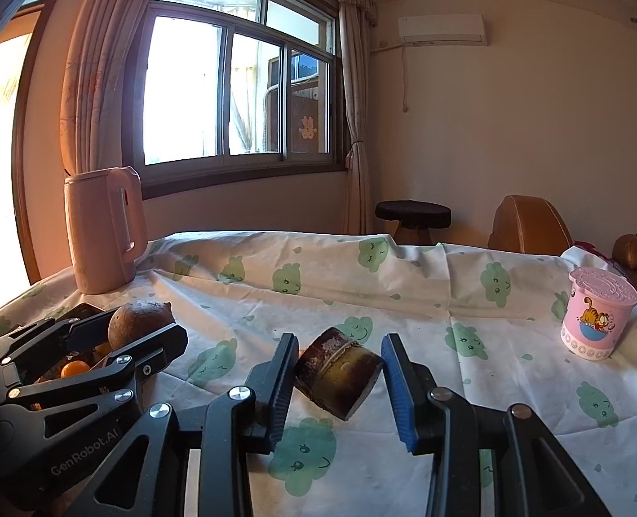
Could you estimate how far the spot at (226, 487) is from the camera (inches)?
Answer: 1.6
The spot at (161, 212) is how far from the camera (inches)?
Answer: 44.6
Based on this photo, what's the distance between the spot at (161, 212) and the spot at (226, 487) (inches)?
Answer: 52.5
What's the distance from my viewpoint to the spot at (294, 250) (inches)?
Answer: 15.9
how far is the spot at (458, 269) from the spot at (294, 250) in real life
Report lengths in inches.
Answer: 9.2
How far does the camera sit from the spot at (283, 210) (inches)?
Answer: 71.4
How far is the spot at (389, 46) from the spot at (283, 210) (inches)?
Answer: 75.3
